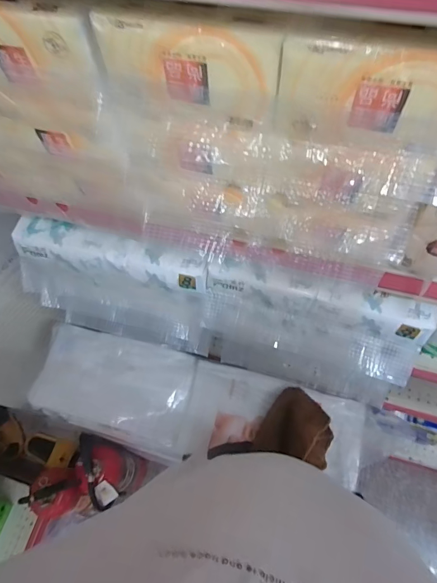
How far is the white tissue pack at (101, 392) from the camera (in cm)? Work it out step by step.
Endpoints: (41, 369), (185, 412)
True span ≈ 34.9 cm
Span in the image = √((185 - 41)² + (412 - 369)²) = 150 px
Focal length ≈ 380 px
Distance = focal length · true span / span in the image = 380 · 34.9 / 150 = 88.4 cm
